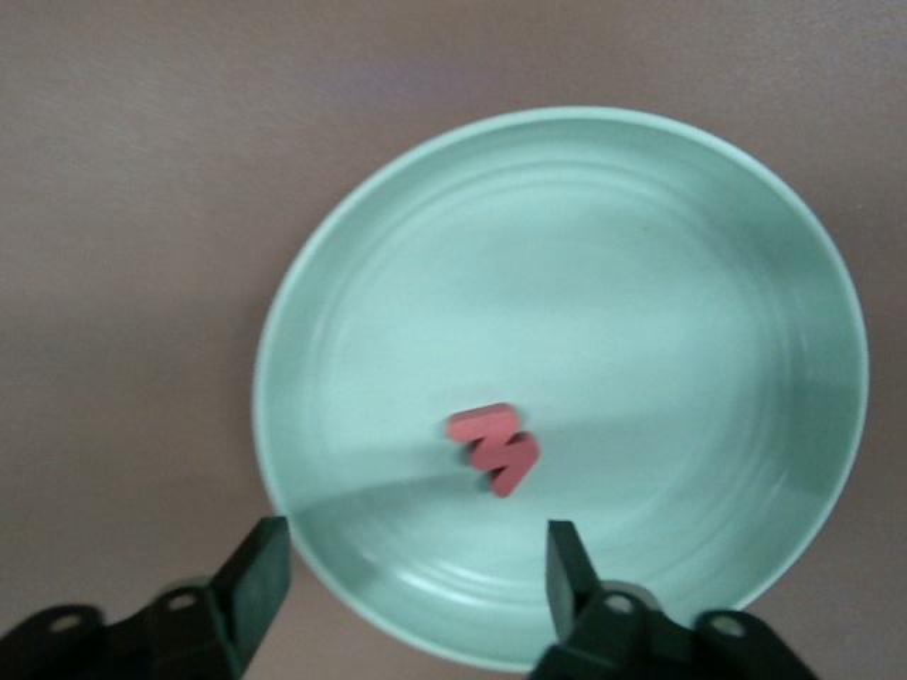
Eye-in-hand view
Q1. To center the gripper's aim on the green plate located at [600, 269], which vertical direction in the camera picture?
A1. Up.

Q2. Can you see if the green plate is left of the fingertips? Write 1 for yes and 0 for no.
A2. 0

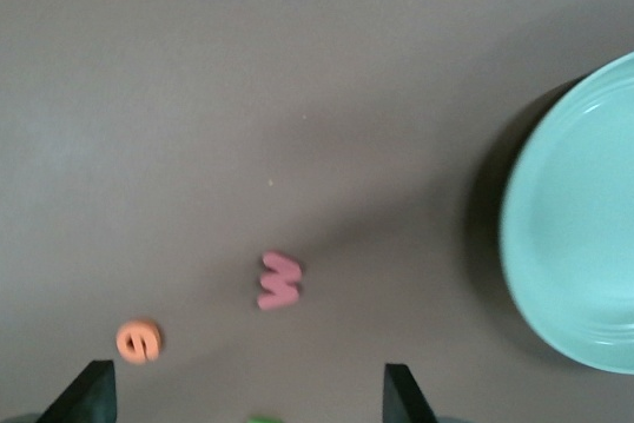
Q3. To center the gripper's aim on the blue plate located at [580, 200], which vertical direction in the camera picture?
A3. Up.

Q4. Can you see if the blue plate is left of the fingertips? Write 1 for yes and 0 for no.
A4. 0

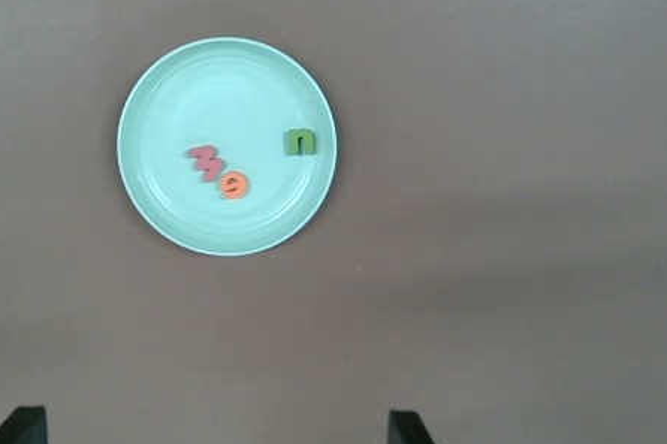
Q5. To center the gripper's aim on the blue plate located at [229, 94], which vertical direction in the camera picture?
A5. Up.

